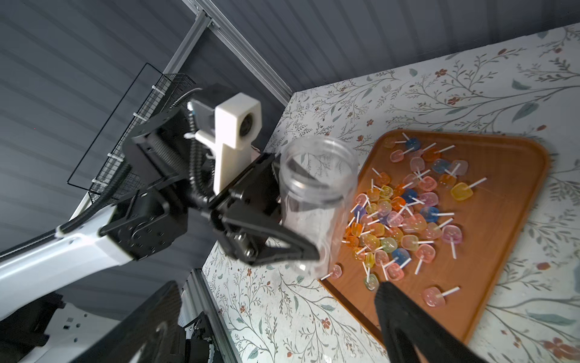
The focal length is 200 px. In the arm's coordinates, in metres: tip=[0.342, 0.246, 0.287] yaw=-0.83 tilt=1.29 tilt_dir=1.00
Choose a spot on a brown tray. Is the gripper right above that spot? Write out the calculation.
Brown tray: at (512, 160)
Spot straight below the gripper: (431, 343)
Error right in the image ≈ 0.167 m
Error up in the image ≈ 0.163 m
Image right, in the arm's axes = (cos(yaw), sin(yaw)) = (cos(-0.83), sin(-0.83)) = (0.675, -0.738)
Image up, in the arm's axes = (-sin(yaw), cos(yaw)) = (0.738, 0.675)
Move = error right × image right + error up × image up = 0.167 × (0.675, -0.738) + 0.163 × (0.738, 0.675) = (0.233, -0.013) m
Goal = tip + move = (0.342, 0.246) + (0.233, -0.013) = (0.575, 0.233) m
Distance to move = √(0.233² + (-0.013)²) = 0.233 m
Lined up (within 0.02 m)? 0.233 ≥ 0.02, so no
